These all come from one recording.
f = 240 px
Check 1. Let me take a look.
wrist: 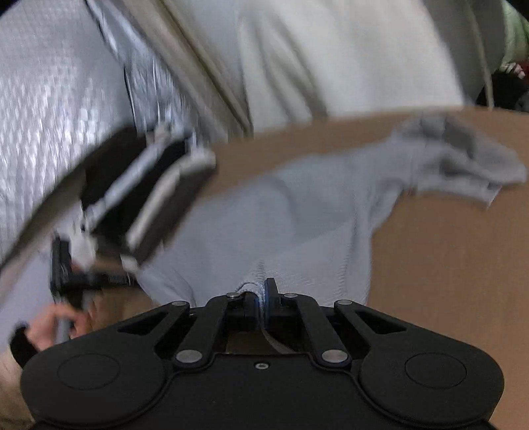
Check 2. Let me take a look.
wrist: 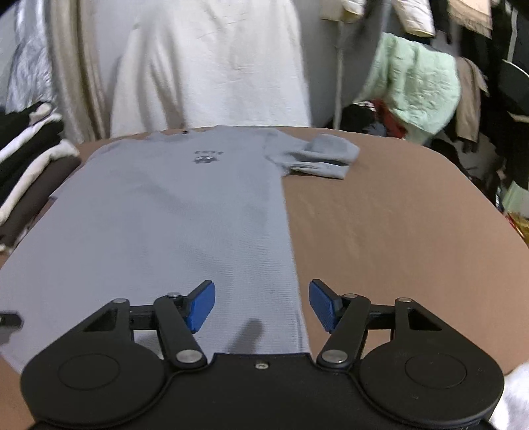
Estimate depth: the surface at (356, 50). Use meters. Along the camera's viewing axis, the surface at (356, 50) is 0.703 metres out.
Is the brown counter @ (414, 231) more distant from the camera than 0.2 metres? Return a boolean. True
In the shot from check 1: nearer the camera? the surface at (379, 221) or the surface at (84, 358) Looking at the surface at (379, 221) and the surface at (84, 358), what sits nearer the lens is the surface at (84, 358).
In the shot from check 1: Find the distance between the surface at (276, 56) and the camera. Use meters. The distance from the camera to the surface at (276, 56) is 0.692 metres.
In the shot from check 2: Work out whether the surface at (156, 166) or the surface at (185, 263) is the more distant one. Seen from the camera, of the surface at (156, 166) and the surface at (185, 263) the further one is the surface at (156, 166).
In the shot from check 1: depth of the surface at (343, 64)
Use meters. The surface at (343, 64) has a depth from the camera of 0.586 metres.
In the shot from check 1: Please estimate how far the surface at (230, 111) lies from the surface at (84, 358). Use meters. From the surface at (230, 111) to the surface at (84, 358) it is 1.413 metres.
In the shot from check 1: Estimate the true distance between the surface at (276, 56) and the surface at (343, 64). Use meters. The vector from the surface at (276, 56) to the surface at (343, 64) has a length of 0.243 metres.
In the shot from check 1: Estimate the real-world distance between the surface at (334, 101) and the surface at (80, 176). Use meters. The surface at (334, 101) and the surface at (80, 176) sit about 1.117 metres from each other.
